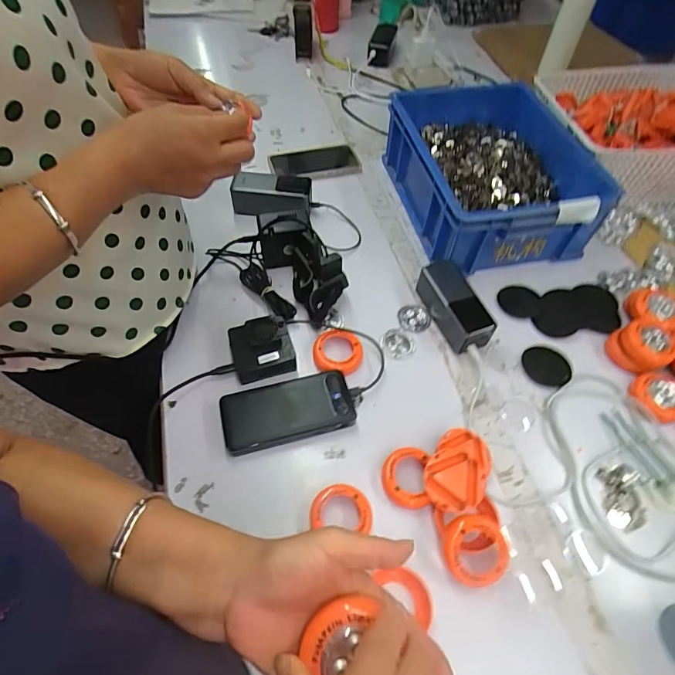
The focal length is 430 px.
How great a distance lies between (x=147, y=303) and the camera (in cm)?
52.0

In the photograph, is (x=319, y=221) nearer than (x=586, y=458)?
No

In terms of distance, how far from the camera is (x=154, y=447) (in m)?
0.533

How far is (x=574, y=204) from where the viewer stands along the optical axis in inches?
24.14

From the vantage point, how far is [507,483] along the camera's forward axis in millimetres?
508

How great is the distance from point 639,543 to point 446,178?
0.569 metres

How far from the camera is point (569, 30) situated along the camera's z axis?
1.119 meters

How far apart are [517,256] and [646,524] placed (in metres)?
0.408

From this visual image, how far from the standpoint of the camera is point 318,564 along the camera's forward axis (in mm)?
262

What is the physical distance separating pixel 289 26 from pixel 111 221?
116.2cm

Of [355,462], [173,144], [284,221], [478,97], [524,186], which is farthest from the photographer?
[478,97]

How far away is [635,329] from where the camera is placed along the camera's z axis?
23.34 inches

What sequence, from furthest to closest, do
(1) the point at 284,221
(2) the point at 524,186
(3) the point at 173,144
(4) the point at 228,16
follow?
(4) the point at 228,16, (2) the point at 524,186, (1) the point at 284,221, (3) the point at 173,144

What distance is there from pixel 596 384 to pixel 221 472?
0.498m

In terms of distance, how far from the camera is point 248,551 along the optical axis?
10.76 inches

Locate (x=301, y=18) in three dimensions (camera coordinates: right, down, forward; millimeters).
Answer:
(-98, -868, 1176)

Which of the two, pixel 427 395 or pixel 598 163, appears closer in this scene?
pixel 427 395

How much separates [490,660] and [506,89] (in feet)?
2.912

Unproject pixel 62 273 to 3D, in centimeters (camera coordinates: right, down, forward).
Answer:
(-27.6, -6.5, 43.4)

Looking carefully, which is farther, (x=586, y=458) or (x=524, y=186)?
(x=524, y=186)

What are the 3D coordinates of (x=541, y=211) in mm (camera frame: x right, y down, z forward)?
(284, -175, 602)

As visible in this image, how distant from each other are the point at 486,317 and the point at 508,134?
0.473 meters

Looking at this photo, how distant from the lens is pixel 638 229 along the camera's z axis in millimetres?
774
